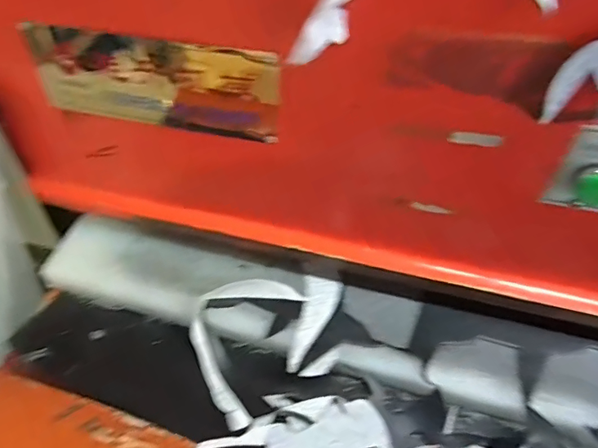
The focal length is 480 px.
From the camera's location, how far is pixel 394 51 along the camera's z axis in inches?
17.63

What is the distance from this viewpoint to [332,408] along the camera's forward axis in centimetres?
54.5

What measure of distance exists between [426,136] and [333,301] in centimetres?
22.9

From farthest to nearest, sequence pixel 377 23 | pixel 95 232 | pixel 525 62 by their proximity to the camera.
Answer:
pixel 95 232
pixel 377 23
pixel 525 62

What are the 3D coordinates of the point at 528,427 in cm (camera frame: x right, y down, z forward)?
(23.7, 21.4, 52.3)

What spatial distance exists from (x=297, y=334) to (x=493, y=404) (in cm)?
22.3

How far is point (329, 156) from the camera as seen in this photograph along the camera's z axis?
0.579m

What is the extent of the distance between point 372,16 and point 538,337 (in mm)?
411

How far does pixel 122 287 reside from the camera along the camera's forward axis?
0.626 meters

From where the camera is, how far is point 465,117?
44.4 centimetres

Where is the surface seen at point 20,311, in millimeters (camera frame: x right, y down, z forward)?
(-371, 116, 601)

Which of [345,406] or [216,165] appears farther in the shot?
[216,165]

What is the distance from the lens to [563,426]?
0.511 metres

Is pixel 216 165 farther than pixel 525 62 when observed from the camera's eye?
Yes

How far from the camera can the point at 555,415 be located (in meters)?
0.523

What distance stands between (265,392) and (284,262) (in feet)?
0.571

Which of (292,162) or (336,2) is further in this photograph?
(292,162)

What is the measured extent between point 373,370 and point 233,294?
0.195 m

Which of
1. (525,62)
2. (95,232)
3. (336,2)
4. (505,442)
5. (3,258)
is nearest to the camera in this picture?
(336,2)

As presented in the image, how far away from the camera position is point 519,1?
0.356 m

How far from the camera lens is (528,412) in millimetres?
526

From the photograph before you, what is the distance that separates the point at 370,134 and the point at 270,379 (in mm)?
312

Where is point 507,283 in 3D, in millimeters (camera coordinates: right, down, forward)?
(232, 68, 564)
